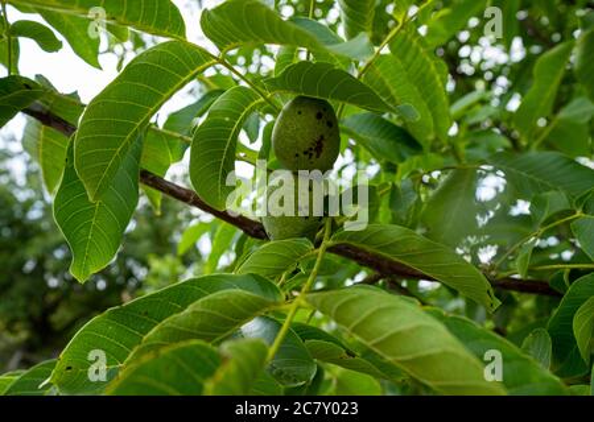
- Work out how far the leaf stem at pixel 301,293 is from the camera's viewpoint. (Unit: centimetres)
- Around 48.2 cm.
- Work out how far the spot at 130,4 is from the camera's viewpoint. (Unit: centimetres)
- Around 52.3 cm.
- Work out how far the green leaf at pixel 139,325 is from the camera's viewpoint. (Unit: centimetres)
- Around 50.3 cm.
- Work out how far the unripe walnut at pixel 306,135 is from the camera's viewpoint. (Unit: centimetres)
- Around 58.7 cm.
